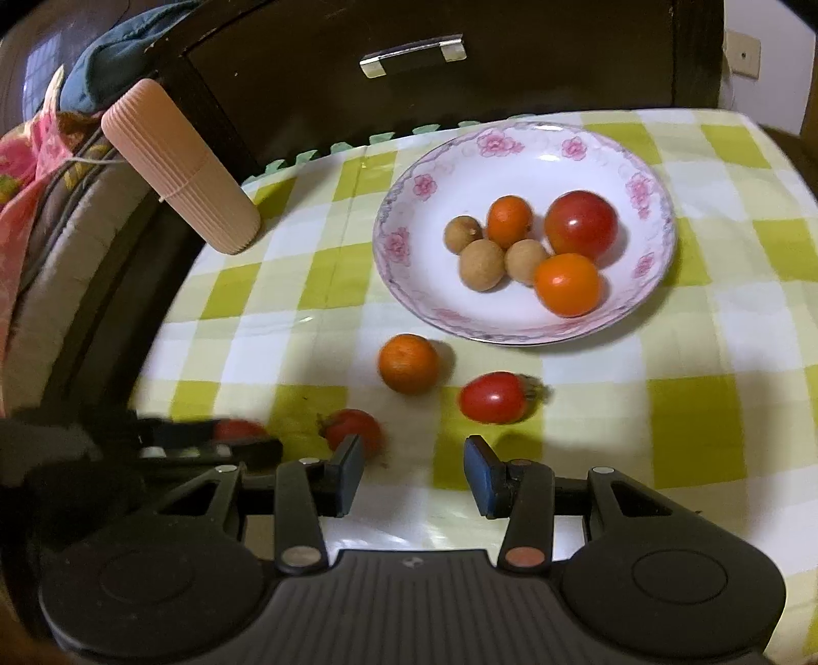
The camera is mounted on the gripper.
If both were equally far from the lens, would the white plate at x=532, y=160 block less of the view behind it than the small red tomato at x=581, y=222? Return JSON.
Answer: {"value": "no"}
Someone behind the camera is looking at the metal handle. Which way should they turn their head to see the small red tomato at x=581, y=222, left or right? Return JSON.
Answer: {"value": "right"}
In normalised coordinates running from -1 at the left edge to +1 at the right edge, is the white plate at x=532, y=160's horizontal coordinate positive or negative? Return JSON.
Answer: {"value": "positive"}
Suppose the robot is aiming for the metal handle but is positioned above the small red tomato at x=581, y=222 by mistake. To fix this, should it move right or left? Return JSON.
Answer: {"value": "left"}
At the same distance, could all of the white plate at x=532, y=160 be captured in a frame sized to just contain the small red tomato at x=581, y=222? Return JSON.
Answer: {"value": "no"}
